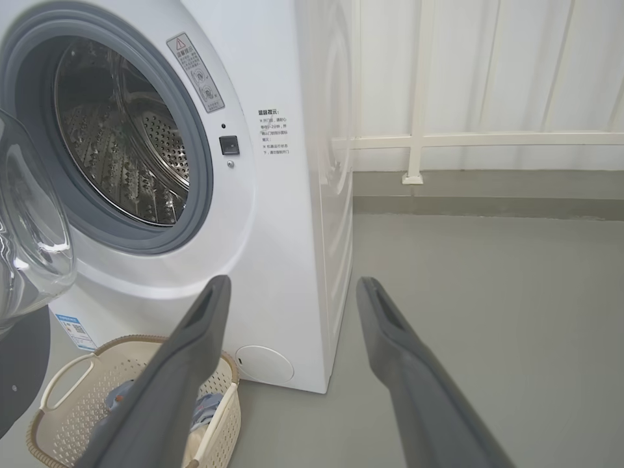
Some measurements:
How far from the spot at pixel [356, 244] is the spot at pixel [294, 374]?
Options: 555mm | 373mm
555mm
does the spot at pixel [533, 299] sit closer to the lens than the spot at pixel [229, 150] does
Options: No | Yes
No
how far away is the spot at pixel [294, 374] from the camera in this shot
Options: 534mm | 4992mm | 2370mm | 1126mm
534mm
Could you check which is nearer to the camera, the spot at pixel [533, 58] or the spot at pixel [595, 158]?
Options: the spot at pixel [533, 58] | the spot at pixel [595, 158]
the spot at pixel [533, 58]
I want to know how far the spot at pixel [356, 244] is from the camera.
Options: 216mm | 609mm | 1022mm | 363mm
1022mm
